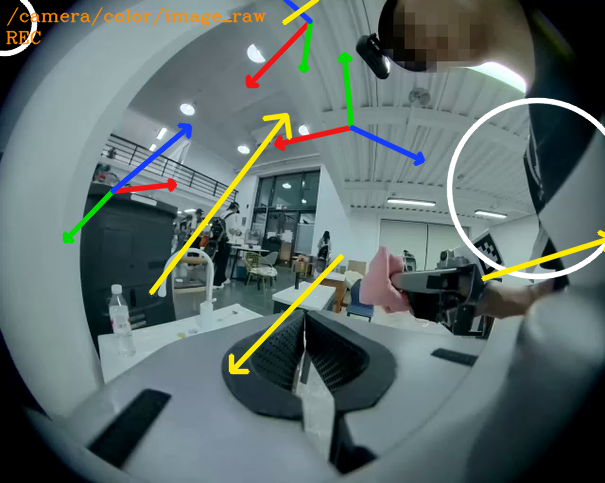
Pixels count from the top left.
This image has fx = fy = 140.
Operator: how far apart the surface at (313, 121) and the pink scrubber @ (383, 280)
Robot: Around 1.96 m, point to point.
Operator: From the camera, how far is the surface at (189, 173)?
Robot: About 4.59 m.
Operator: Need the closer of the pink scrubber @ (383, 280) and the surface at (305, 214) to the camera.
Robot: Should be the pink scrubber @ (383, 280).
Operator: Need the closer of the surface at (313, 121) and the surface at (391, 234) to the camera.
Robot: Looks like the surface at (313, 121).
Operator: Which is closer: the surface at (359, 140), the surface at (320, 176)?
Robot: The surface at (359, 140) is closer to the camera.
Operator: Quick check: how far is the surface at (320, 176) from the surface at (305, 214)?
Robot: I get 1.73 m.
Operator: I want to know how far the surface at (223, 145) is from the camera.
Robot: Roughly 4.98 m.
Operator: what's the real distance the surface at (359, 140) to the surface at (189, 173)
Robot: I get 6.24 m.
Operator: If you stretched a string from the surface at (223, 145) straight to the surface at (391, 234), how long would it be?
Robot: Approximately 7.53 m.
